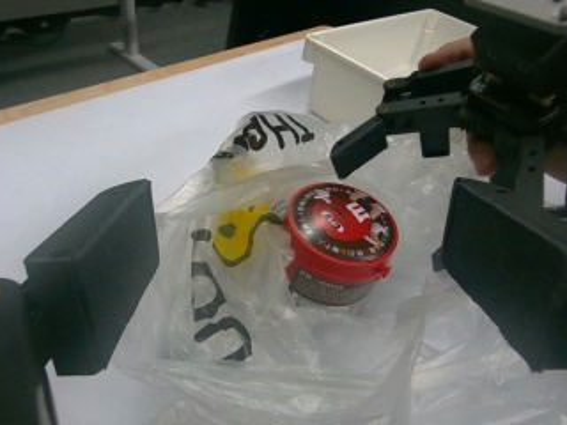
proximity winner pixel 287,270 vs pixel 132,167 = pixel 287,270
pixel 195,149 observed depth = 14 in
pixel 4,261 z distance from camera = 9 in
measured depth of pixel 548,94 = 7 in
